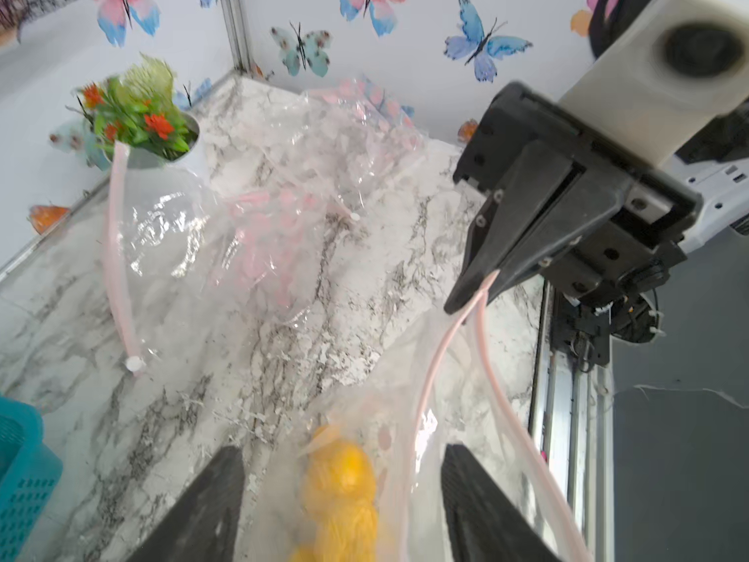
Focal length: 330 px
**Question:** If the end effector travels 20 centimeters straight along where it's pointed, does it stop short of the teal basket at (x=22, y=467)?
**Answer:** no

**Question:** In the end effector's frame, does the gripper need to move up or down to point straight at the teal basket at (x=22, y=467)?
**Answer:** down

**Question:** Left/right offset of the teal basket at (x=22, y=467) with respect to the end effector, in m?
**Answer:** left 0.254 meters

